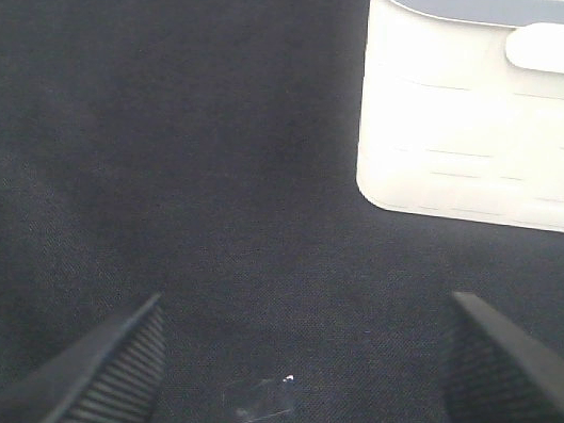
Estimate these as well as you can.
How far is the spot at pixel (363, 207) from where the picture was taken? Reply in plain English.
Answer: I'd estimate 43.9cm.
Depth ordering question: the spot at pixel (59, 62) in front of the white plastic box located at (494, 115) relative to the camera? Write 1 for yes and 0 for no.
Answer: 0
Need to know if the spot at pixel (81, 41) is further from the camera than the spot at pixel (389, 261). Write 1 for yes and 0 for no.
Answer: 1
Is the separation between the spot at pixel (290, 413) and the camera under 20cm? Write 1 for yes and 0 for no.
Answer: 0
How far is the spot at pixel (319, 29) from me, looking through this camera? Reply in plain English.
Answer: Looks like 58.8cm.
